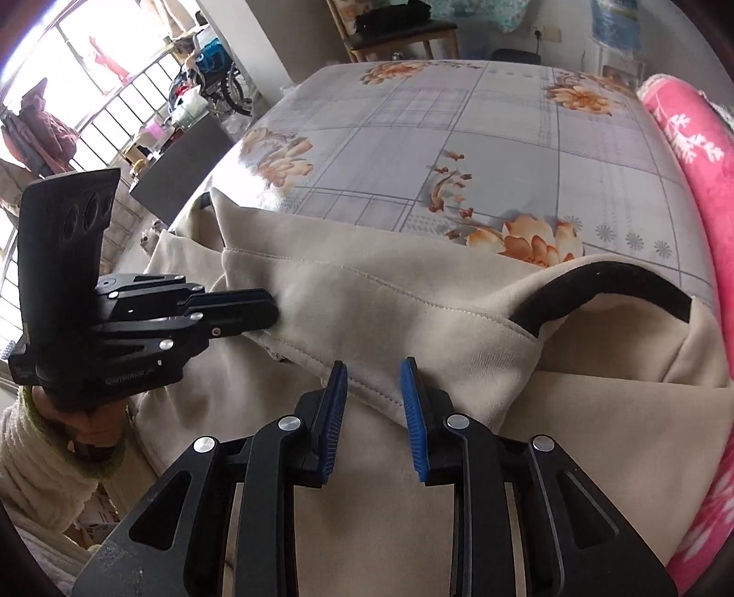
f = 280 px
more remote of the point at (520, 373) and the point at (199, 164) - the point at (199, 164)
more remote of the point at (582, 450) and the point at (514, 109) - the point at (514, 109)
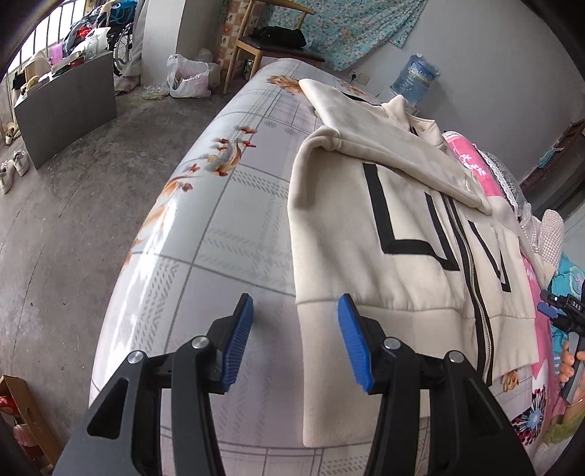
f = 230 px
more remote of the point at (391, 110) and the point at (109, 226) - the point at (109, 226)
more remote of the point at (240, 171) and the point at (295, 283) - the point at (240, 171)
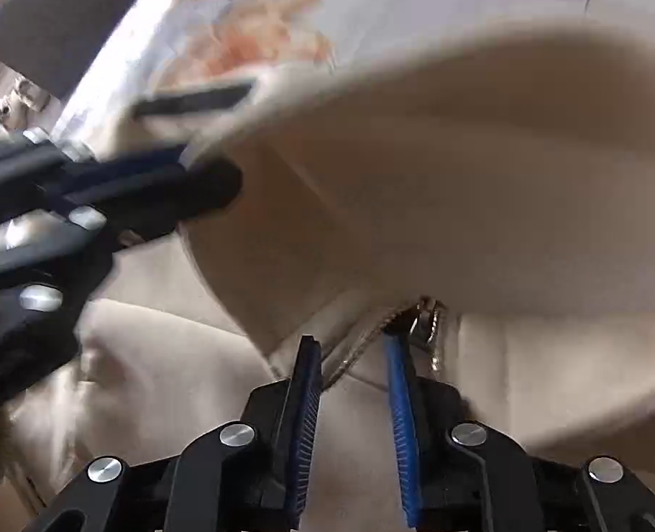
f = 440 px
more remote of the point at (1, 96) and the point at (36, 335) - the point at (1, 96)
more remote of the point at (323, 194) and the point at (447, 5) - the point at (447, 5)
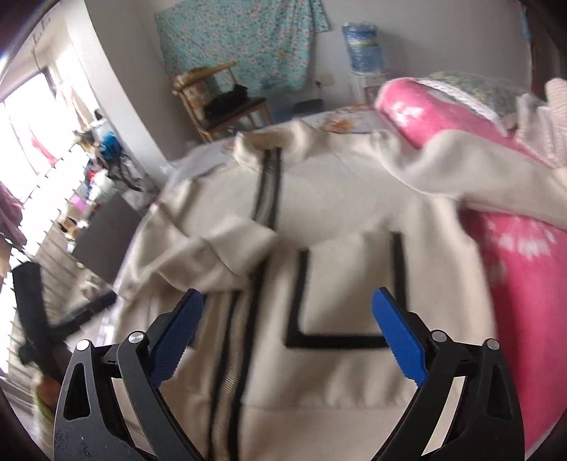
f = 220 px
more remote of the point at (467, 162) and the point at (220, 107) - the point at (220, 107)
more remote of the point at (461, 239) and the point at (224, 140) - the point at (224, 140)
